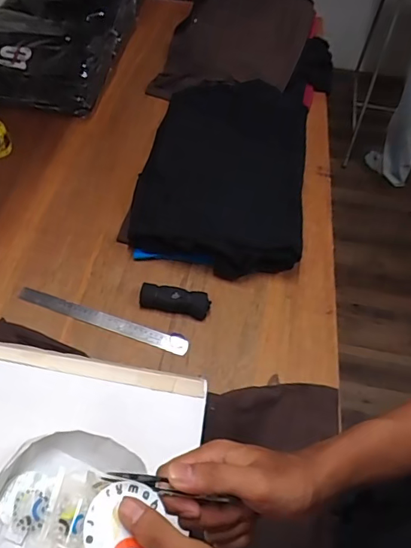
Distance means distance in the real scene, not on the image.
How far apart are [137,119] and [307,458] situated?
0.960m

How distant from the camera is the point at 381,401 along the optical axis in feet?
5.427

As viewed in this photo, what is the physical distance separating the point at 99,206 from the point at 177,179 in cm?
19.0

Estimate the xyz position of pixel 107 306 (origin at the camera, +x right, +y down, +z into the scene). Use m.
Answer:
(-0.180, 0.059, 0.837)

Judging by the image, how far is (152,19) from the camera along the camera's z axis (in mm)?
1431

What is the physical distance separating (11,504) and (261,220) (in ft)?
2.060

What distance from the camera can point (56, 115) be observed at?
1120 millimetres

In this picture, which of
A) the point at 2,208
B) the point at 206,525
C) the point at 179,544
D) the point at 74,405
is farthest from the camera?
the point at 2,208

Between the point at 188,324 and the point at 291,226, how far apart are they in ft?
0.921

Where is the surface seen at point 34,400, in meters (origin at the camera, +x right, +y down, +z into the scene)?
(-0.210, 0.155, 0.554)

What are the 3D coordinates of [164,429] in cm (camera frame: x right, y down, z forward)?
(-5.0, 18.8, 55.3)

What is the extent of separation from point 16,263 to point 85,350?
234mm

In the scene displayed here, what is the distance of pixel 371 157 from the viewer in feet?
8.090

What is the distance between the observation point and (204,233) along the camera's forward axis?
863 mm

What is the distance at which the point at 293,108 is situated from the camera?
4.047 ft

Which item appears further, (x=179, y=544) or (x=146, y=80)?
(x=146, y=80)

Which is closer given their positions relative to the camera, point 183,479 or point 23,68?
point 183,479

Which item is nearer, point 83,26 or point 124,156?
point 124,156

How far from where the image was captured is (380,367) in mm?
1715

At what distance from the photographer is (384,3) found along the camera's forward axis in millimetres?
2117

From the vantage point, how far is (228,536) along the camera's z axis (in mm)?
355

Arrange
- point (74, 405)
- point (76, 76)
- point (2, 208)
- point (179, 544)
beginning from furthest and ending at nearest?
point (76, 76), point (2, 208), point (74, 405), point (179, 544)

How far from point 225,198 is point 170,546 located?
704 mm
